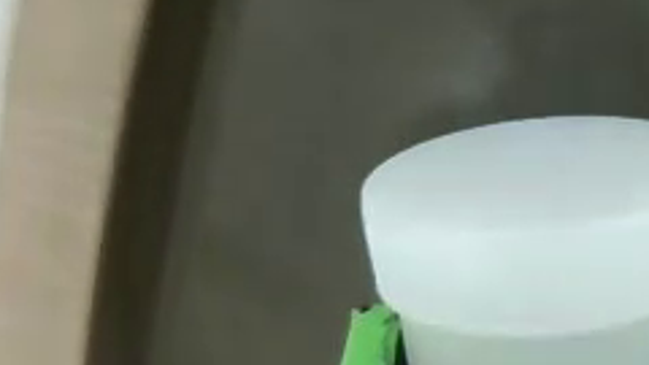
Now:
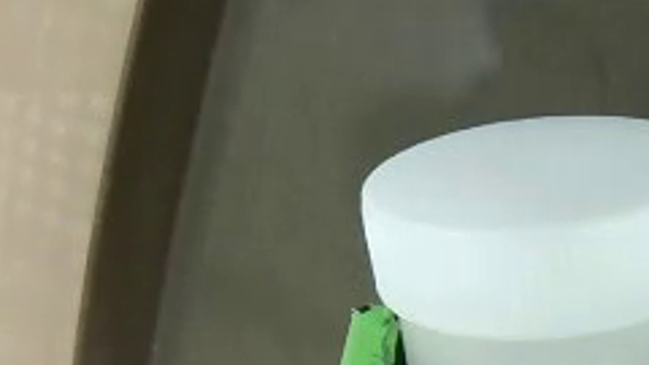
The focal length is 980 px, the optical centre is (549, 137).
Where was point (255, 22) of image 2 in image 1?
[236, 33]
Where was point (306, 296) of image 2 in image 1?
[281, 263]
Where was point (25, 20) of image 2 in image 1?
[44, 40]
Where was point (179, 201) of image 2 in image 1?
[174, 186]
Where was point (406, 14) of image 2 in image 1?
[358, 21]
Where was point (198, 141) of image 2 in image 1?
[190, 135]
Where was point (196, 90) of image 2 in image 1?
[187, 91]
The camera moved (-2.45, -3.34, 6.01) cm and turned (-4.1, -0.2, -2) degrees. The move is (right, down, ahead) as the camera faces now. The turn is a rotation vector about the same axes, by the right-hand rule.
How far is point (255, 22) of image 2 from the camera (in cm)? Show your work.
Match in image 1: (236, 33)
Lens distortion: too large to triangulate
Depth ≈ 29.8 cm
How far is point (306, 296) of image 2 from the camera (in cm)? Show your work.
Match in image 1: (281, 263)
Lens distortion: too large to triangulate
Depth ≈ 31.4 cm
